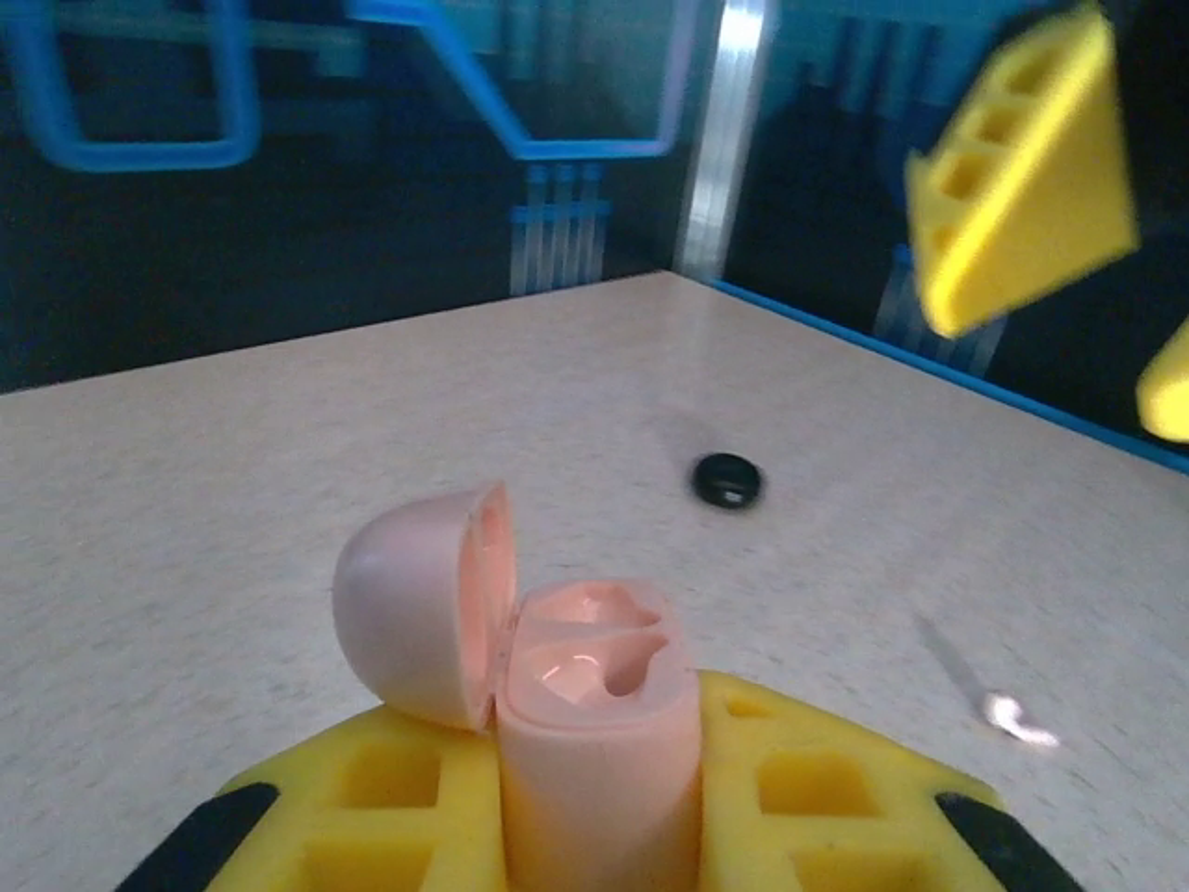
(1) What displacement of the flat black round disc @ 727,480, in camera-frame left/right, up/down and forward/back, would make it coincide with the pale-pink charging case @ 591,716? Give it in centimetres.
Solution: left 8 centimeters / down 0 centimeters / back 40 centimeters
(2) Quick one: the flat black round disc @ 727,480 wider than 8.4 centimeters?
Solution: nope
